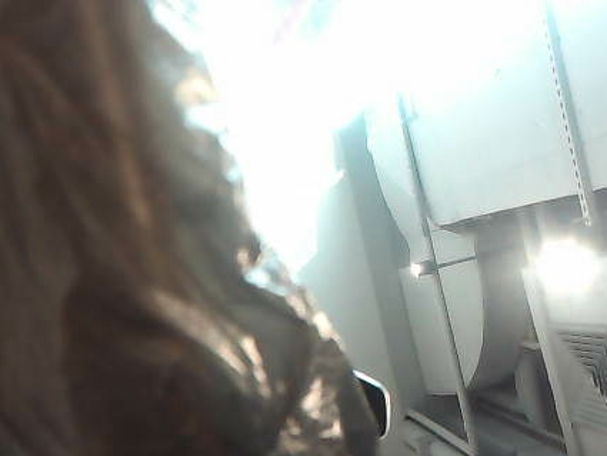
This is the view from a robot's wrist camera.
Input: Let me check the distance from point <566, 270> to point <443, 265>. In meters, please. Use a full sentence.
Output: Point <443, 265> lies at a distance from point <566, 270> of about 0.99 m.
Input: How far is point <599, 20> located from point <443, 418>, in meters? Use a full sentence.
Output: The real-world distance between point <599, 20> and point <443, 418> is approximately 3.45 m.
Input: How much is the distance from point <340, 125> to point <539, 163>, in meters? Use a full sentence.
Output: The real-world distance between point <340, 125> and point <539, 163> is approximately 2.26 m.
Input: Point <599, 20> is less than 1 m from camera, true? Yes or no?
Output: No.
Input: Check whether the distance from the camera to point <443, 265> is below 3 m. Yes or no?
Output: No.
Input: How far away does point <494, 366> sit from the point where this was shot, in meters? Use a full sentence.
Output: The distance from the camera to point <494, 366> comes out to 4.67 m.
Input: Pick the nearer of point <443, 418> and point <566, 270>. Use a full sentence.
Output: Between point <443, 418> and point <566, 270>, the one that comes first in depth is point <566, 270>.
Input: What is the depth value of point <340, 125>, in meters? Use a full sentence.
Output: By my estimate, point <340, 125> is 5.16 m from the camera.
